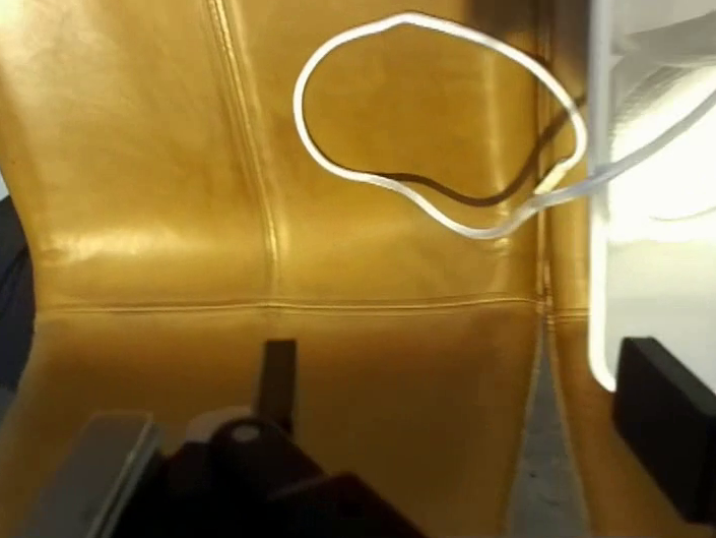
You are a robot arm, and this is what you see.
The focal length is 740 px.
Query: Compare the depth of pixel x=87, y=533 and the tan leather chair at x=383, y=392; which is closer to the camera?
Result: Pixel x=87, y=533
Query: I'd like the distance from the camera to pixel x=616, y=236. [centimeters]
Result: About 51.8 centimeters
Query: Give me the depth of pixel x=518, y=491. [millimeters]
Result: About 464 millimeters
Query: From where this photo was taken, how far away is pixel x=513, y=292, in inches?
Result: About 21.0 inches
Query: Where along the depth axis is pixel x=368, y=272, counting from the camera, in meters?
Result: About 0.570 meters
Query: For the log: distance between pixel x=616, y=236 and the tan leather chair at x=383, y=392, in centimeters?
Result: About 19.2 centimeters
